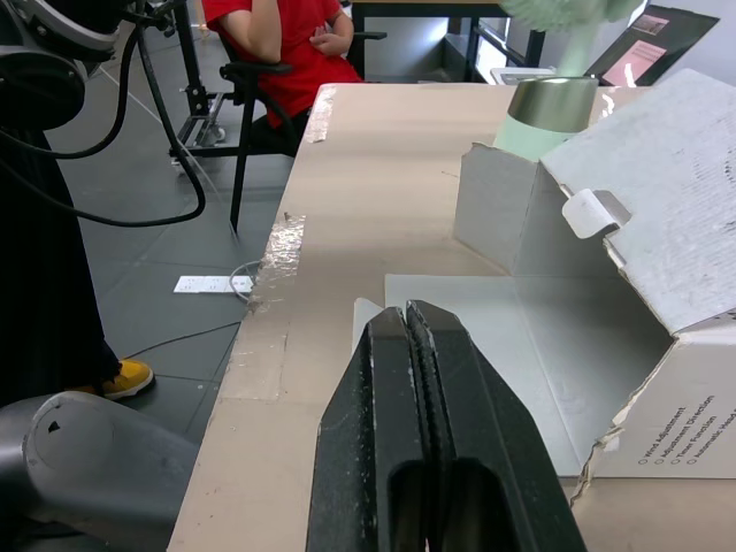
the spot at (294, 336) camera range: 26.1 cm
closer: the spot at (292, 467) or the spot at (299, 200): The spot at (292, 467)
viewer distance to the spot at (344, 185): 41.4 cm
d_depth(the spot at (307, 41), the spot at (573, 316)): 98.5 cm
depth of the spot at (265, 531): 17.7 cm
